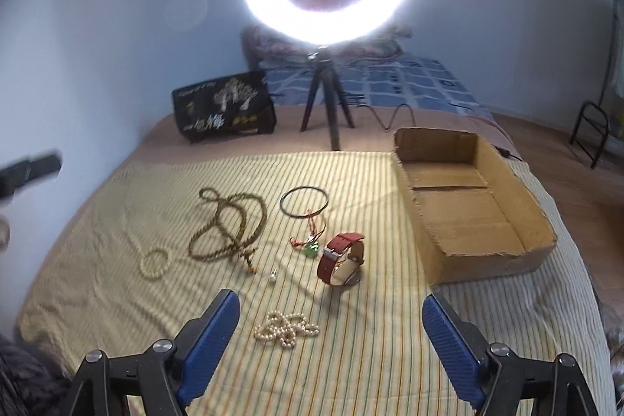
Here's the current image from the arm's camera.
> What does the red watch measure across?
Roughly 6.1 cm.
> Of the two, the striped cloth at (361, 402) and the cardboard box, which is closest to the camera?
The striped cloth.
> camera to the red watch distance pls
Roughly 25.3 cm.
